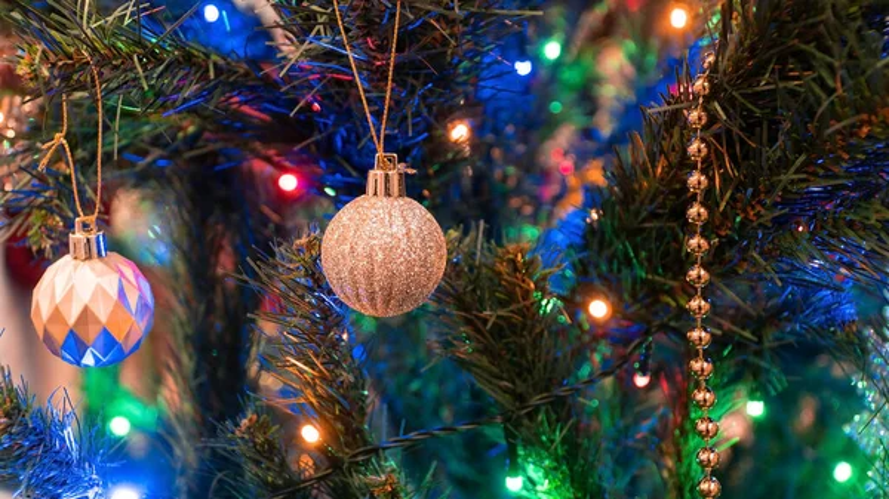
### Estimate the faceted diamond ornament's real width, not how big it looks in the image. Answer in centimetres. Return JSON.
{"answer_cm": 5}

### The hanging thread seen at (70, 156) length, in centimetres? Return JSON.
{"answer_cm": 7}

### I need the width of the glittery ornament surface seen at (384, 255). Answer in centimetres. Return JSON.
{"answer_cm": 5}

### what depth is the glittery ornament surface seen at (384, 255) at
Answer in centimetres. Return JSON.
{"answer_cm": 49}

